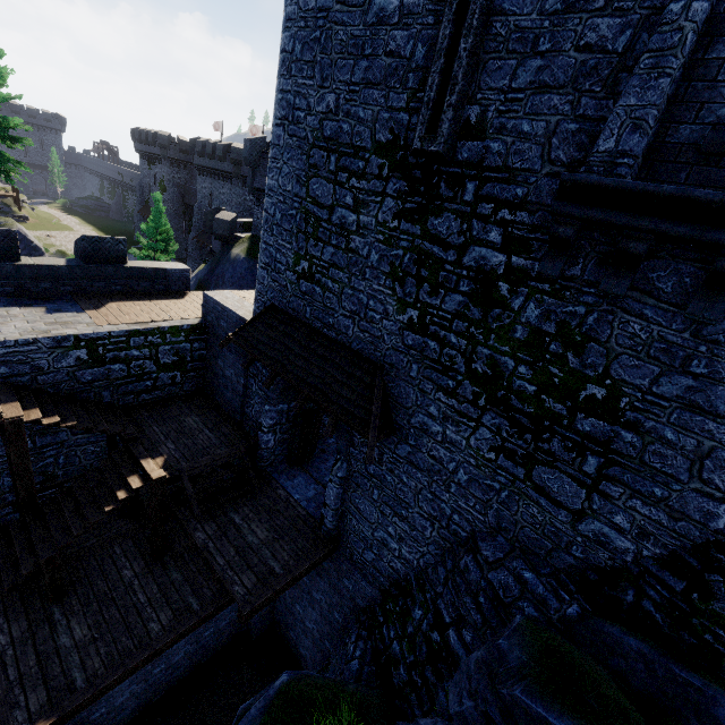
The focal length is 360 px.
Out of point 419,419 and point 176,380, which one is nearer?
point 419,419

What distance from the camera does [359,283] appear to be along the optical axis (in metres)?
8.29

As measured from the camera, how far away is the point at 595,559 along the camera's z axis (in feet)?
19.6

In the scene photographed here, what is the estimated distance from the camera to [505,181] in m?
5.91

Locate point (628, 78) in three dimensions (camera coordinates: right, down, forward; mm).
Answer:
(3467, -3703, 4730)

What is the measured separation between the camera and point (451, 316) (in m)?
6.94

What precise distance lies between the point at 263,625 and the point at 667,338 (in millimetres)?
15211

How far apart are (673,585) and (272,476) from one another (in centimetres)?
1014

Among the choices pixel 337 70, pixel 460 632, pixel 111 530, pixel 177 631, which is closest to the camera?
pixel 460 632

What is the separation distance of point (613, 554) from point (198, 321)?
13113 mm

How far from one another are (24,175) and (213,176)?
219ft

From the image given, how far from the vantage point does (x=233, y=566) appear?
9000 millimetres

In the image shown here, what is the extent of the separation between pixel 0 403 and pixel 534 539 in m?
12.3

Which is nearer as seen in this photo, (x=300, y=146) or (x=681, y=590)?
(x=681, y=590)

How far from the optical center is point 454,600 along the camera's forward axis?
7414mm

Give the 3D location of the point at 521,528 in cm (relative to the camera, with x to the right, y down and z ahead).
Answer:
(295, 308, 672)

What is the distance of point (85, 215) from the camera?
7206cm

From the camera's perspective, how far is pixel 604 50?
4.84m

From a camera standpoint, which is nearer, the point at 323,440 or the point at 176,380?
the point at 176,380

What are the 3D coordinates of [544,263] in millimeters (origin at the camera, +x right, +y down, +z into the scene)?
(2774, -1512, 5531)

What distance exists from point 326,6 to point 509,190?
590 cm

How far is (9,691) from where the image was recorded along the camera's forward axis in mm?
7824

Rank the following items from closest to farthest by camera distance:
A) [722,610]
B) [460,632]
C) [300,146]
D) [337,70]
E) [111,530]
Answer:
[722,610] < [460,632] < [337,70] < [300,146] < [111,530]
